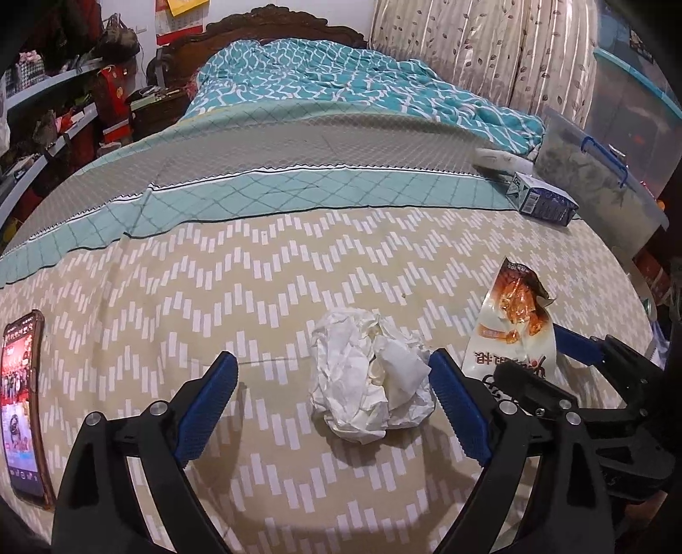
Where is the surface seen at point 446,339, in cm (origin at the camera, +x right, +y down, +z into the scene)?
(7.3, 3.4, 15.7)

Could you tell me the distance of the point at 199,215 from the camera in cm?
20.8

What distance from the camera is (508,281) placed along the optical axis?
0.166 m

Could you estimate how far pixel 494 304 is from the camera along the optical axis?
0.163 metres

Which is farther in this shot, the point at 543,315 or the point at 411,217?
the point at 411,217

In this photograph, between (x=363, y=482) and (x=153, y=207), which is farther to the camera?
(x=153, y=207)

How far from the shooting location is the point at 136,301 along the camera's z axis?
0.147 metres

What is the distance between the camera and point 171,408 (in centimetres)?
6.5

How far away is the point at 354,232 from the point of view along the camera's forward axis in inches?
8.26

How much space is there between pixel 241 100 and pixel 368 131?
1.540 feet

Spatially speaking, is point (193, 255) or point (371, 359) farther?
point (193, 255)

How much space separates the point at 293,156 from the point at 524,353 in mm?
320

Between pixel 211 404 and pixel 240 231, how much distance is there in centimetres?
15.0

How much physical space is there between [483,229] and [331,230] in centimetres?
16.2

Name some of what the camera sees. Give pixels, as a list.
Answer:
- phone [21, 409]

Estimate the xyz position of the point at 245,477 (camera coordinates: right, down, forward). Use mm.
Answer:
(-44, 94, 99)

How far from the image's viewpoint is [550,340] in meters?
0.136

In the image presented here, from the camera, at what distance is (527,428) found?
0.054 meters
